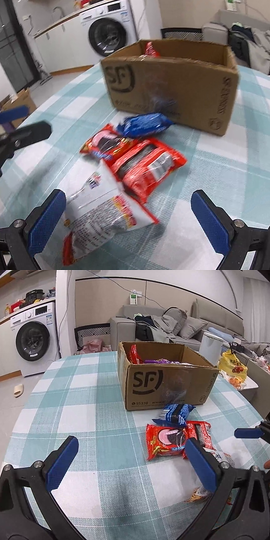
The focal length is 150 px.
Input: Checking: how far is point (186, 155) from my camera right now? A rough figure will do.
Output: Around 19 centimetres.
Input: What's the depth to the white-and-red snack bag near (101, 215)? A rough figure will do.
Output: Around 11 centimetres.
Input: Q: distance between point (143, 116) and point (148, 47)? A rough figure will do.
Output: Around 19 centimetres.
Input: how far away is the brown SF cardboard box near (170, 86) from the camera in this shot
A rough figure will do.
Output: Around 19 centimetres.
